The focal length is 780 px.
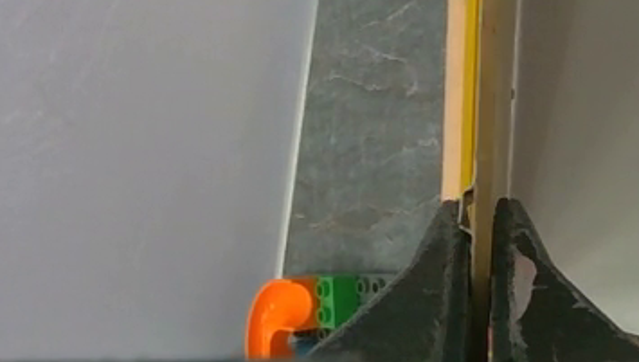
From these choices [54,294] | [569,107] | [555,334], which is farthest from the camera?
[54,294]

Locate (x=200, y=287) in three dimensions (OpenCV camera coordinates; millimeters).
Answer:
(-91, 85, 673)

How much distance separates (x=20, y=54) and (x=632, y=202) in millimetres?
417

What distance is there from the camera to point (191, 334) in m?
0.680

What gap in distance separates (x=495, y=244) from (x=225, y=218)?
56.2 centimetres

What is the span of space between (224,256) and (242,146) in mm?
93

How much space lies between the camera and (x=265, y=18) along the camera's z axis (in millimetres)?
641

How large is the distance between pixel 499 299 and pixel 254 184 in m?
0.584

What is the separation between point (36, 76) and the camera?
572 millimetres

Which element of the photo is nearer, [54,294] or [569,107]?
[569,107]

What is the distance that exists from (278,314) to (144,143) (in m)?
0.181

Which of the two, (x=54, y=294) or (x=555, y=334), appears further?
(x=54, y=294)

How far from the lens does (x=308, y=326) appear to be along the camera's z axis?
50.9 centimetres

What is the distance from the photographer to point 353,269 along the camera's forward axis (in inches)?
20.92

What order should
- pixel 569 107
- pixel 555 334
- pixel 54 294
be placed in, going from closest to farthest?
pixel 555 334
pixel 569 107
pixel 54 294

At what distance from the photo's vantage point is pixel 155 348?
26.28 inches

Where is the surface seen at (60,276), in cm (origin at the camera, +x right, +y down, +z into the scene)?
(-17.9, 6.6, 61.4)

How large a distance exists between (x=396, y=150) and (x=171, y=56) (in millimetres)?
212

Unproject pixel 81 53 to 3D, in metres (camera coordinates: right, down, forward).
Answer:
(-0.160, -0.090, 0.581)

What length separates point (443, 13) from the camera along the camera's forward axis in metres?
0.453

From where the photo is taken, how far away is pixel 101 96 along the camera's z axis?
0.595 m

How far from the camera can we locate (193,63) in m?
0.622
